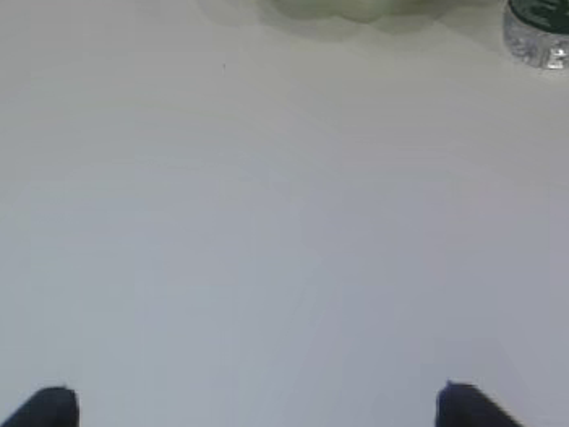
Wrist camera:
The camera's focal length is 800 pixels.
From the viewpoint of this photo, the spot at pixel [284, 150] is 466 mm away.
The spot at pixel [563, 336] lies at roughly 382 mm from the camera.
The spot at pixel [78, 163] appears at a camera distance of 465 mm.
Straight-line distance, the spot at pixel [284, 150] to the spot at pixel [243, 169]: 28 mm.
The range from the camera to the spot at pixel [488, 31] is 529 mm.
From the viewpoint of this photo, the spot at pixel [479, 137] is 467 mm away.
